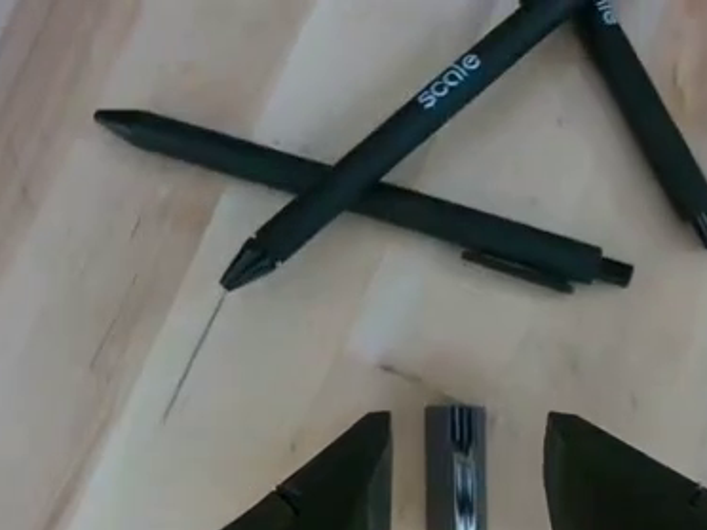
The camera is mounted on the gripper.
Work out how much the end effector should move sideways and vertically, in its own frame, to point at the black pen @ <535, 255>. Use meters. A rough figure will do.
Go 0.02m right and 0.02m up.

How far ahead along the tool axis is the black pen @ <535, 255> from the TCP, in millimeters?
Something like 56mm.

